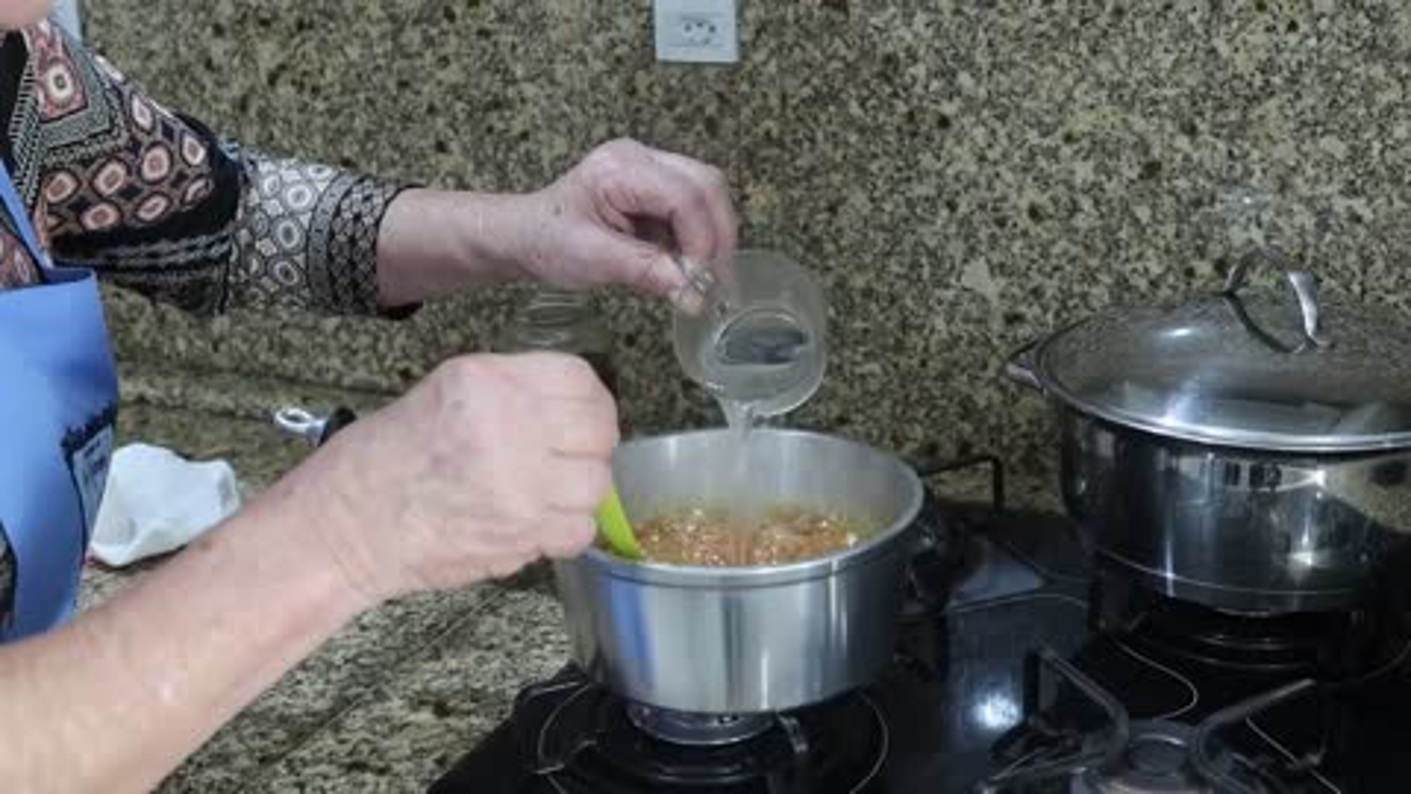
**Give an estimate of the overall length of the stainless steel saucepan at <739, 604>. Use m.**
0.3 metres

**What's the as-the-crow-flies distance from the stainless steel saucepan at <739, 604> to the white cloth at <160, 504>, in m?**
0.5 metres

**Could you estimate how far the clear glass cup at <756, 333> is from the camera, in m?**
1.4 metres

